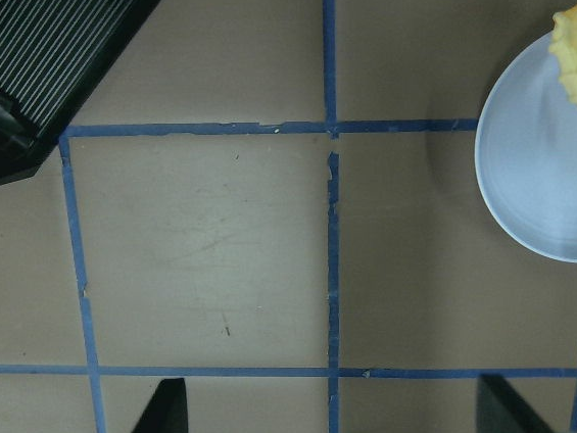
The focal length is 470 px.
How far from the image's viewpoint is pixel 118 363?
47.2 centimetres

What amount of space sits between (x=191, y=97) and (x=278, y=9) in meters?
0.103

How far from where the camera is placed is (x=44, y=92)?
0.405 meters

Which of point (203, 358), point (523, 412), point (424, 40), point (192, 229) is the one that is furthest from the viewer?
point (203, 358)

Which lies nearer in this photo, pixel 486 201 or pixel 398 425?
pixel 486 201

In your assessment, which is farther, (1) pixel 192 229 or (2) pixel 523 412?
(1) pixel 192 229

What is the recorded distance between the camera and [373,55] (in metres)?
0.394

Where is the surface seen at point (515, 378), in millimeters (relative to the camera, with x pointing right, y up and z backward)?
(220, -157, -458)

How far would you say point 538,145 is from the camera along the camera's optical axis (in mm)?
402

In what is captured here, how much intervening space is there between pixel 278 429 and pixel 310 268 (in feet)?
0.580

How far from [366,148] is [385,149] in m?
0.017

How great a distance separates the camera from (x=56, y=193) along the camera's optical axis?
43.3 centimetres

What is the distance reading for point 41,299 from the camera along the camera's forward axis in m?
0.459

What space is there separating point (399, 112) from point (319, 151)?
76mm

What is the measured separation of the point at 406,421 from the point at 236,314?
0.203 meters

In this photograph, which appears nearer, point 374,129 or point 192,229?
point 374,129

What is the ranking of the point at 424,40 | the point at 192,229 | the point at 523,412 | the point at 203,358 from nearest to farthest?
the point at 523,412 → the point at 424,40 → the point at 192,229 → the point at 203,358

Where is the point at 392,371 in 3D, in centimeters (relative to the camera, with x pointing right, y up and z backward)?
(10.2, -15.1, -46.2)

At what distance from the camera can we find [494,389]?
0.435 ft

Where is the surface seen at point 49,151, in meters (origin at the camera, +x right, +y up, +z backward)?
(-0.212, 0.058, -0.421)

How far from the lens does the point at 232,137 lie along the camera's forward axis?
0.415m

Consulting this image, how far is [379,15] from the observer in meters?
0.386

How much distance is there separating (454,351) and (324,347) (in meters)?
0.125
